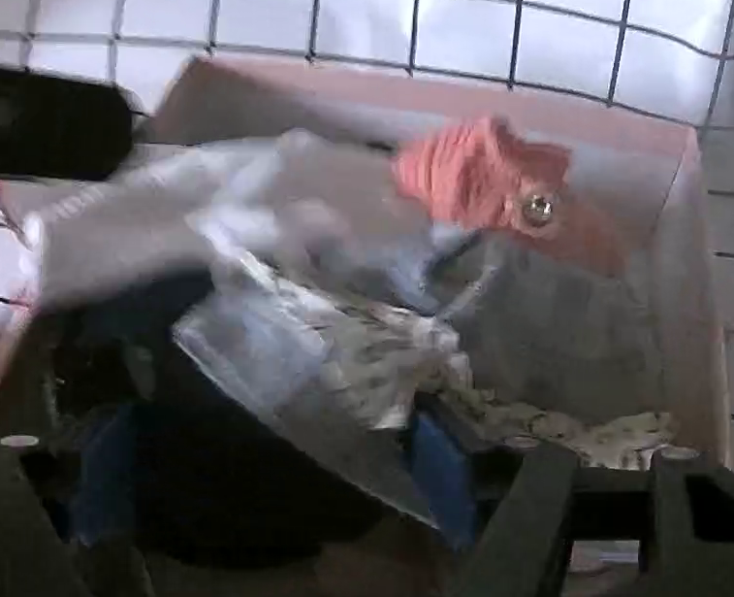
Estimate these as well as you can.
When you look at this picture and think about how far things are from the camera, which would you say is nearer, the spot at pixel (175, 281) or the spot at pixel (589, 131)?
a. the spot at pixel (175, 281)
b. the spot at pixel (589, 131)
a
When you look at this picture and think about how far things are from the camera, which would you say is nearer, the spot at pixel (422, 97) or the spot at pixel (705, 204)?
a. the spot at pixel (705, 204)
b. the spot at pixel (422, 97)
a
When you look at this picture and think about how far things are from the camera, which would you say is nearer, the spot at pixel (693, 99) or the spot at pixel (5, 165)?
a. the spot at pixel (5, 165)
b. the spot at pixel (693, 99)
a
Tell me the distance from the viewpoint to the spot at pixel (25, 103).
a. 85 mm
b. 51 mm
a
